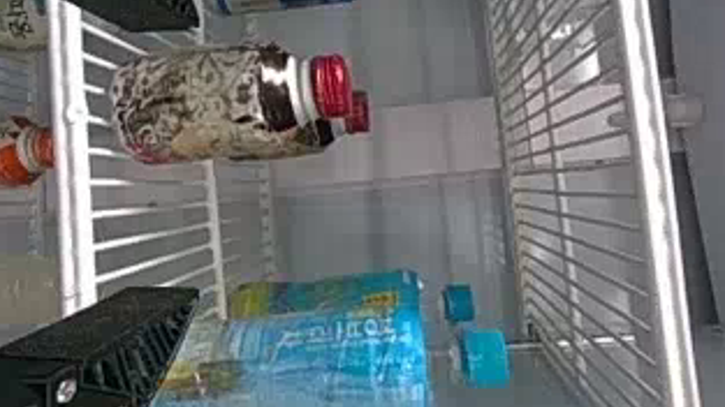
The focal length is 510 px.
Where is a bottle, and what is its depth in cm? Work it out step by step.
Location: (3, 144)
Edge pixels: (1, 120), (7, 186)
Size in the image = √((7 - 1)² + (186 - 120)²) = 66 px
Physical size ≈ 6.1 cm
Depth = focal length × physical size / size in the image = 510 × 6.1 / 66 = 47.1 cm
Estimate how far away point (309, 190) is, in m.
0.594
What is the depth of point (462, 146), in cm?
56.9
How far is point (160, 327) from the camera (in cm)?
14.2
